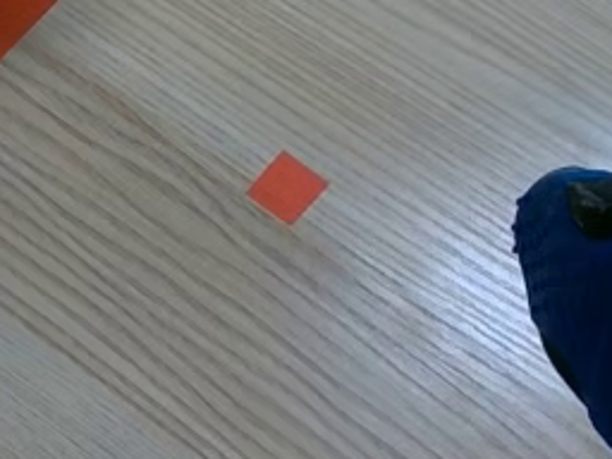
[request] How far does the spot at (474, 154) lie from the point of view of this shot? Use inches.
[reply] around 13.1 in
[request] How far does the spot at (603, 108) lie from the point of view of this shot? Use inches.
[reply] around 13.6 in
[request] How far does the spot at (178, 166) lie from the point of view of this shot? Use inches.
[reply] around 12.4 in
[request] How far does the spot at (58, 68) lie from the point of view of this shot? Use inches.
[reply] around 12.7 in
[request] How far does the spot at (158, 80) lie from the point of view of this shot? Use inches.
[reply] around 12.8 in
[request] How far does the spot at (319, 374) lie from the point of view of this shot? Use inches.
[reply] around 11.8 in
